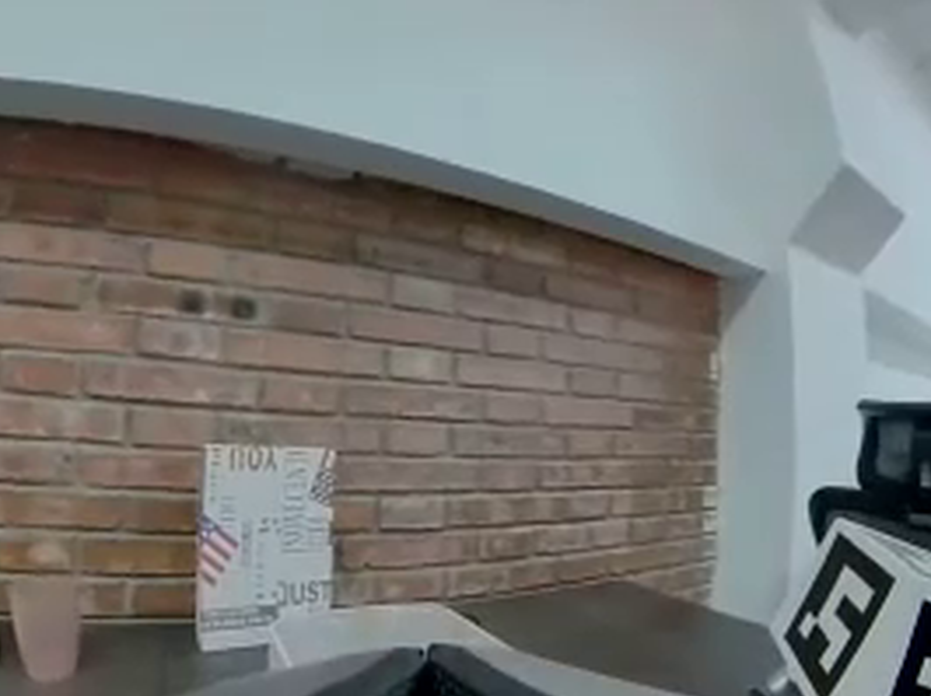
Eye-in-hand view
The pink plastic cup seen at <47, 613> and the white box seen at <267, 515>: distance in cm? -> ~28.0 centimeters
